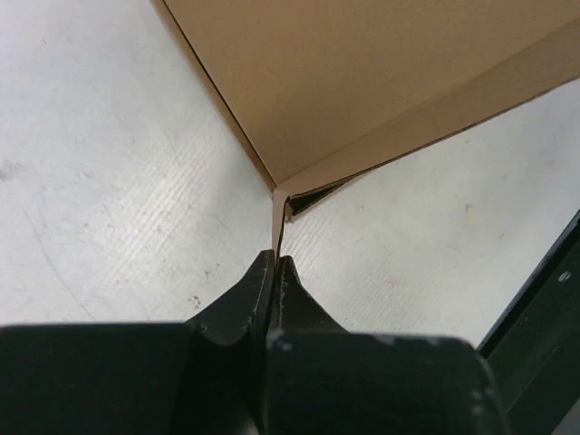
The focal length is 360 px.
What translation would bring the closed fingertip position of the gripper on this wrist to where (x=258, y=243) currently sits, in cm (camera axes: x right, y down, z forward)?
(-2.0, 0.1, 15.6)

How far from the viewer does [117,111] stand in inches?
10.56

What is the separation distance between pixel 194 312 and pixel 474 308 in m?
0.27

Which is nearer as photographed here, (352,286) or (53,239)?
(53,239)

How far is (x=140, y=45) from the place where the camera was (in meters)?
0.26

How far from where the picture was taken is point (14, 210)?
26.6cm

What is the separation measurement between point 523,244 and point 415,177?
141 millimetres

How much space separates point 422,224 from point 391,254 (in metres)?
0.04

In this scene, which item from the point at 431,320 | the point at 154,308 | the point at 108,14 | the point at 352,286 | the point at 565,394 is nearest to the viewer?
the point at 108,14

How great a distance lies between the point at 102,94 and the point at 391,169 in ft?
0.79

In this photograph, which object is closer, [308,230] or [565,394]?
[308,230]

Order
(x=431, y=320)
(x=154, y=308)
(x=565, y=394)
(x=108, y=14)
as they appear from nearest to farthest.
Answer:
1. (x=108, y=14)
2. (x=154, y=308)
3. (x=431, y=320)
4. (x=565, y=394)

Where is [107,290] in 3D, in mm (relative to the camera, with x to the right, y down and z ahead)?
(-147, 56, 288)

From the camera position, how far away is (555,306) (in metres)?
0.38

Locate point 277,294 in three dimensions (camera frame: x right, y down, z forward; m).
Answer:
(-0.003, 0.020, 0.100)

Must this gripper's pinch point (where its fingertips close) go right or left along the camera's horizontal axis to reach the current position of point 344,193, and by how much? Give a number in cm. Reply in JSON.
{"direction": "right", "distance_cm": 5.4}

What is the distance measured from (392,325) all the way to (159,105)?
28.5 cm

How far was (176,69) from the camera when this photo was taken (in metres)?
0.27

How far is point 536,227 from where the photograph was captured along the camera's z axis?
1.165 ft

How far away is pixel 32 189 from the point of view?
266 millimetres

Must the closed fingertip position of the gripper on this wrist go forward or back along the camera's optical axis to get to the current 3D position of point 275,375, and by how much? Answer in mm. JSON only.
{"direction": "back", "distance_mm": 118}

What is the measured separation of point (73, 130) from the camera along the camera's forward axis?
265 millimetres

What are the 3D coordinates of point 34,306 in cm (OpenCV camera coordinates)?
(-20.1, 6.8, 28.0)

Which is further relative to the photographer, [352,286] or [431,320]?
[431,320]

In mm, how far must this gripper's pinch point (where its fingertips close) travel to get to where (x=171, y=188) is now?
167

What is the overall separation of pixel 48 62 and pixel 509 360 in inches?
19.74

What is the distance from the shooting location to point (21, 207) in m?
0.27
